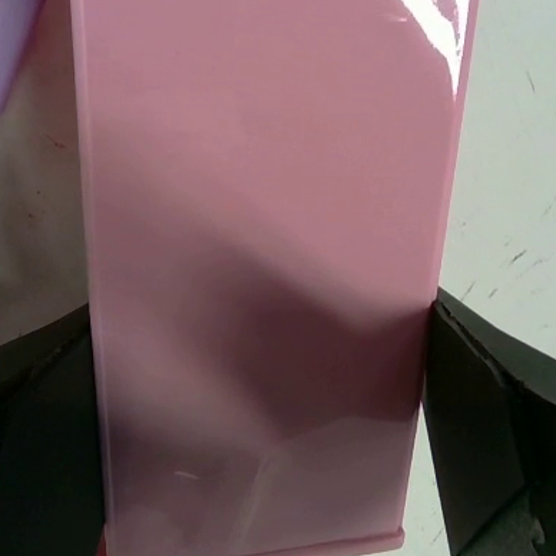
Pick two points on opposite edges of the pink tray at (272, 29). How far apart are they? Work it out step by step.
Physical size ~ 6.8 cm
Opposite edges: (86, 222), (444, 222)
Size in the image = 444 - 86 = 358 px
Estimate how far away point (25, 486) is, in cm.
8.4
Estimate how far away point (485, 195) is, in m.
0.281
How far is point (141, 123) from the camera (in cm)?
9.2
